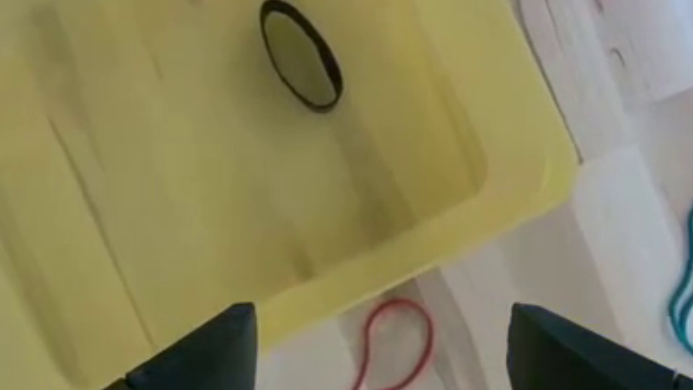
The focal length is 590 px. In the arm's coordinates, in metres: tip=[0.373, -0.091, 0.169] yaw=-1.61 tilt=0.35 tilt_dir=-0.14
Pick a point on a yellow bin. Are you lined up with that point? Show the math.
Yellow bin: at (96, 186)
Going straight down, the gripper lands at: (347, 269)
Offset right in the image ≈ -0.120 m
Offset up in the image ≈ 0.039 m
Image right, in the arm's axes = (cos(yaw), sin(yaw)) = (cos(-1.61), sin(-1.61)) = (-0.039, -0.999)
Image up, in the arm's axes = (-sin(yaw), cos(yaw)) = (0.999, -0.039)
Move = offset right · image right + offset up · image up = -0.120 · (-0.039, -0.999) + 0.039 · (0.999, -0.039) = (0.044, 0.118) m
Target = tip + move = (0.373, -0.091) + (0.044, 0.118) = (0.417, 0.027) m
Length of the move = √(0.044² + 0.118²) = 0.126 m
Lined up (within 0.02 m)? 0.126 ≥ 0.02, so no
